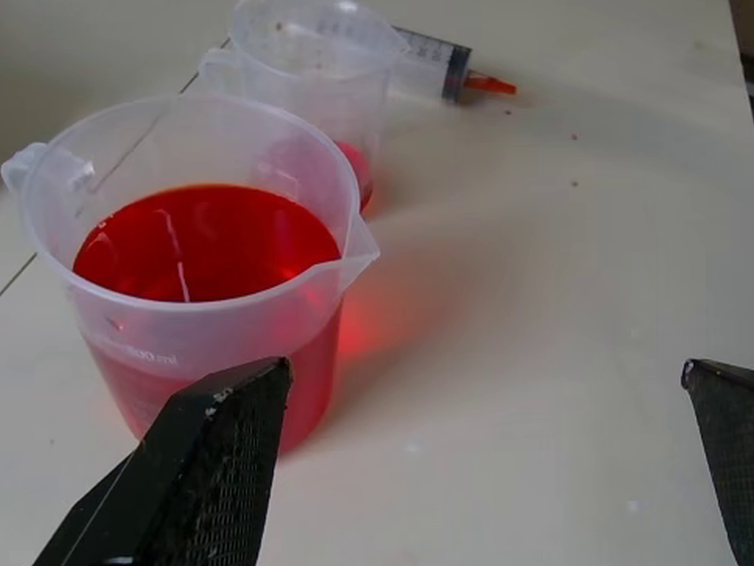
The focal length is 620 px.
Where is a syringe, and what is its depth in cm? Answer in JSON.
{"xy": [434, 69], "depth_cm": 39.0}
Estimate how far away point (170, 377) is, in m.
0.183
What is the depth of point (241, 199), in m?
0.233
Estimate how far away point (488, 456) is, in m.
0.260
